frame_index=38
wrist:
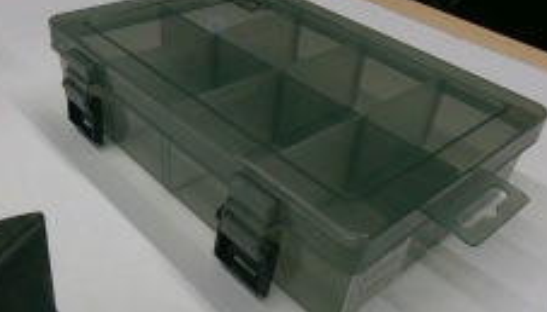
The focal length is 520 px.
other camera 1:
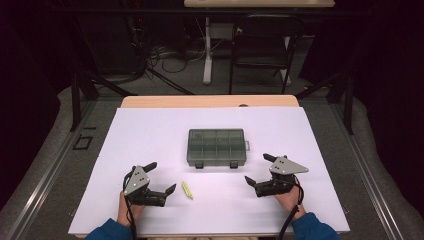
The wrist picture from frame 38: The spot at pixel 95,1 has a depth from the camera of forty-one centimetres.
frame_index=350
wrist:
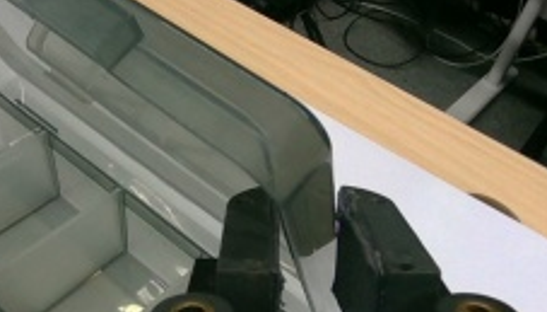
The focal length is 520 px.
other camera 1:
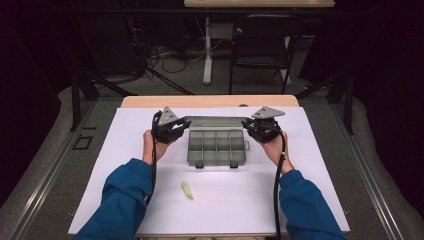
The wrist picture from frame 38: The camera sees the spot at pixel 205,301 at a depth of nineteen centimetres.
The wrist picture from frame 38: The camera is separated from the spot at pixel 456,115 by twenty-six centimetres.
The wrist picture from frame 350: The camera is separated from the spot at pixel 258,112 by ten centimetres.
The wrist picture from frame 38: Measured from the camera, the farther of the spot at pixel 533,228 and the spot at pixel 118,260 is the spot at pixel 533,228.
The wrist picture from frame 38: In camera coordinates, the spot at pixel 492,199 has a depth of twenty centimetres.
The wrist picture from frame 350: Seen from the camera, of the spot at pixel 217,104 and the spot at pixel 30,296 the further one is the spot at pixel 30,296.
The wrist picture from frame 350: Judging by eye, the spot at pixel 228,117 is ten centimetres from the camera.
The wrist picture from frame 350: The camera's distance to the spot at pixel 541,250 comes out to twenty-eight centimetres.
